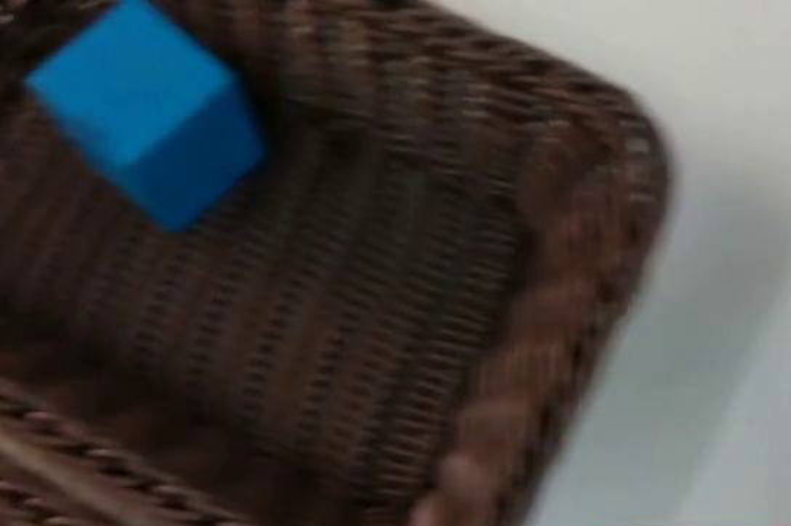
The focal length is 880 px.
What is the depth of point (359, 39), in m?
0.307
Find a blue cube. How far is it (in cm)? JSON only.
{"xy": [147, 102], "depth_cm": 29.5}
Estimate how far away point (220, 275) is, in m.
0.337
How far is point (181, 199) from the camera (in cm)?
32.2
